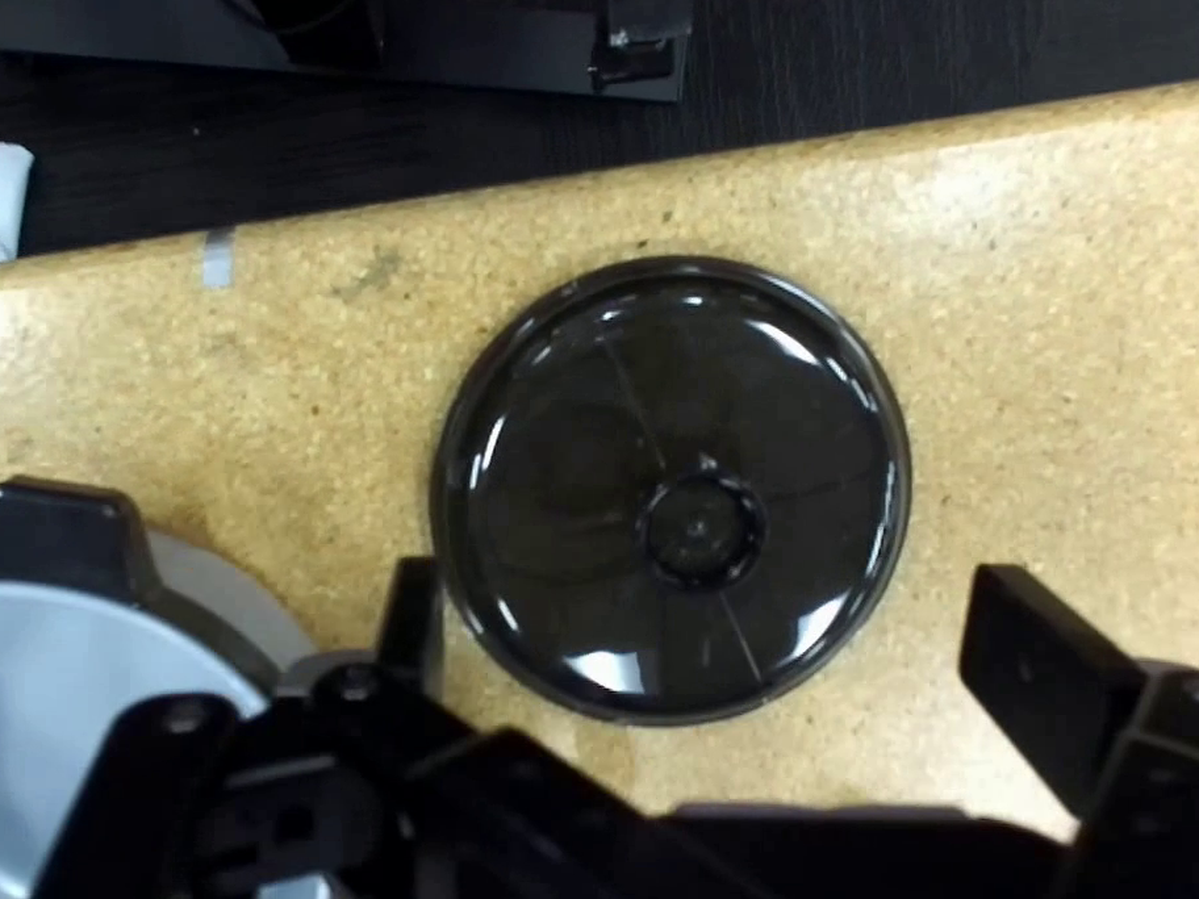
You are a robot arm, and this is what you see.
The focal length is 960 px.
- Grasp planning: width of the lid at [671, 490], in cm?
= 12.2
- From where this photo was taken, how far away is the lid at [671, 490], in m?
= 0.244
